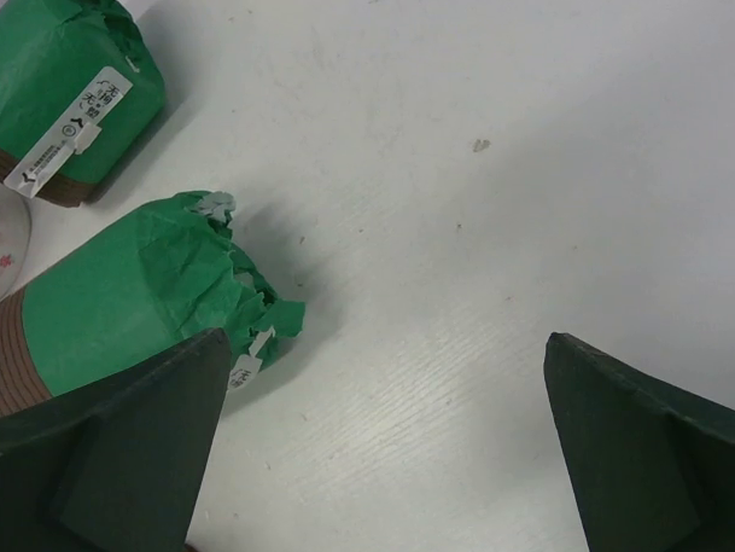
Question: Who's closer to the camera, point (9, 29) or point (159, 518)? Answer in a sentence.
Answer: Pretty sure it's point (159, 518).

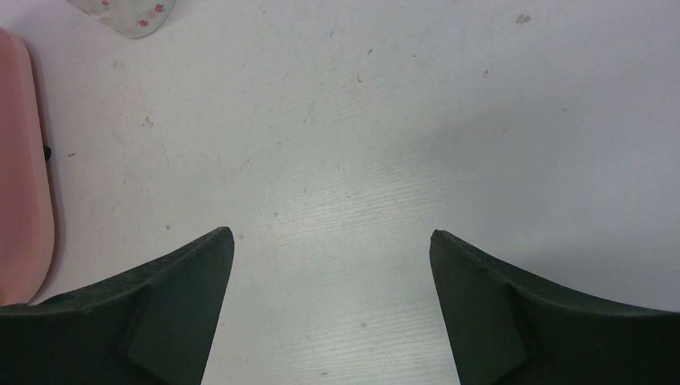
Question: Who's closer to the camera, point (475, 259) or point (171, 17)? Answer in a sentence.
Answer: Pretty sure it's point (475, 259).

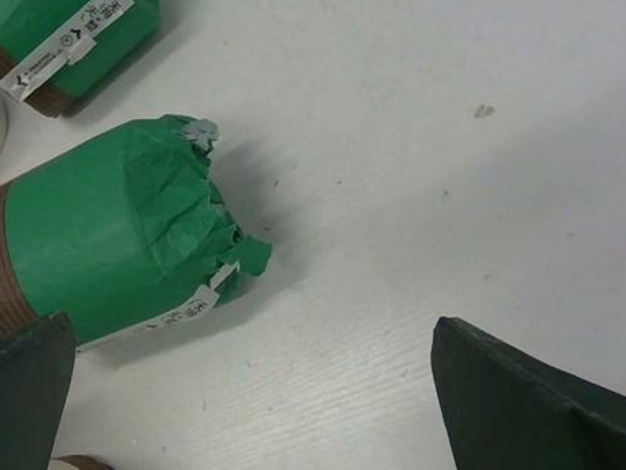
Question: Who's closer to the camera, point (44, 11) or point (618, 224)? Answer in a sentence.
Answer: Pretty sure it's point (618, 224).

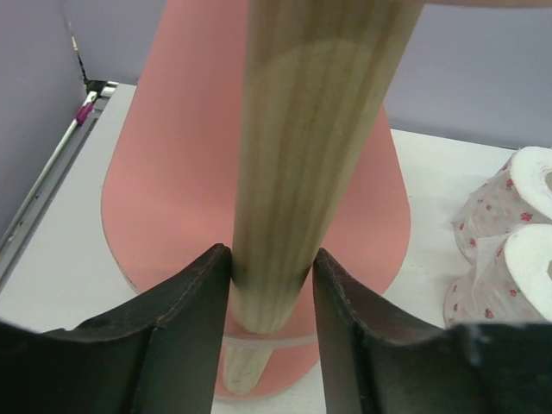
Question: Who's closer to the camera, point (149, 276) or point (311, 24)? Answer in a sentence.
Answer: Pretty sure it's point (311, 24).

